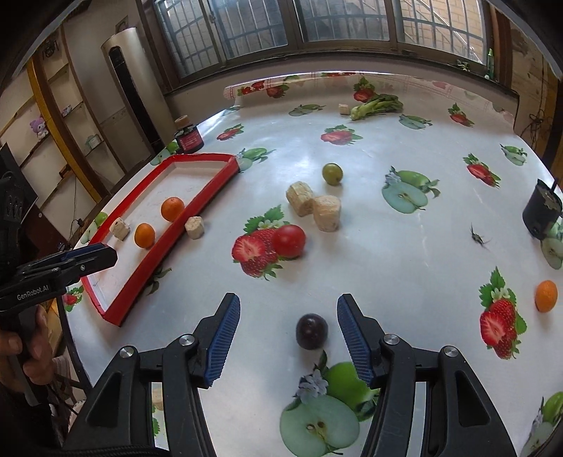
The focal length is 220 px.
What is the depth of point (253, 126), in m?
0.46
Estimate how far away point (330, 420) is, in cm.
11.6
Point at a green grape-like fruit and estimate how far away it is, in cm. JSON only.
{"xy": [331, 173], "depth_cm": 25.1}
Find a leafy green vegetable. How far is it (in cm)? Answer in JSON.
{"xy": [378, 105], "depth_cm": 38.2}
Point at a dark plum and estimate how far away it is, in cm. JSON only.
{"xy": [311, 331], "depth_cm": 14.4}
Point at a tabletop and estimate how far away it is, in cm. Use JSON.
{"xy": [405, 253], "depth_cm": 18.8}
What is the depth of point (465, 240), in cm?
17.8
